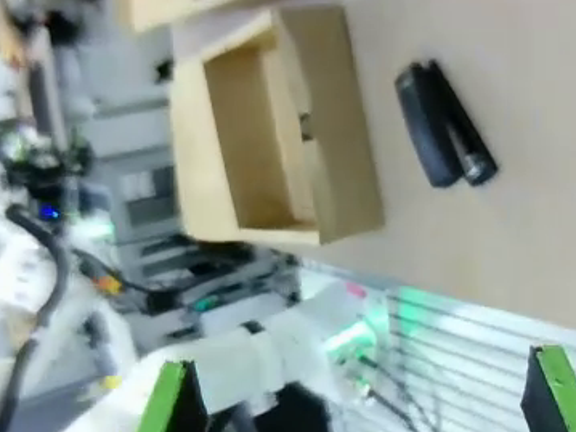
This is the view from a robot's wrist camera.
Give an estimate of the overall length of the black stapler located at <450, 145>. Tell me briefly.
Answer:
Roughly 11.0 cm.
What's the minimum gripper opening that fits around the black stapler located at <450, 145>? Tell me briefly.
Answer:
Somewhere near 5.3 cm.
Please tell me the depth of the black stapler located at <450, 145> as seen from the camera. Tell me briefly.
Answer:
47.8 cm.
